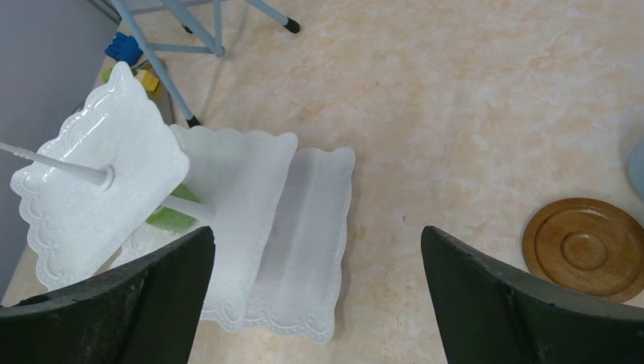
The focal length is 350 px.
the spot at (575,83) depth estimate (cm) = 41
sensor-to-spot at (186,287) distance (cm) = 12
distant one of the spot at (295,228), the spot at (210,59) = spot at (210,59)
